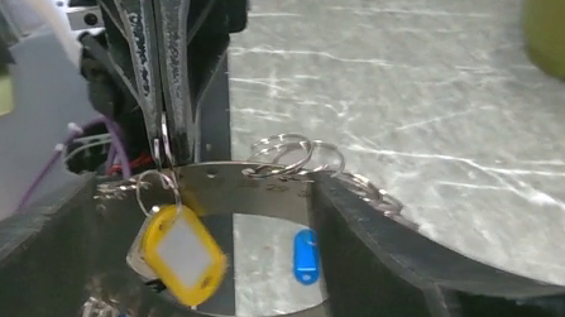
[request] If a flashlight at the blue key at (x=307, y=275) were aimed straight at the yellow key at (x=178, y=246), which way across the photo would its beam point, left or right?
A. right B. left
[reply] B
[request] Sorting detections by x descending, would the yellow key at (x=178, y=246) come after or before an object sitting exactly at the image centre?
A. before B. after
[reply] B
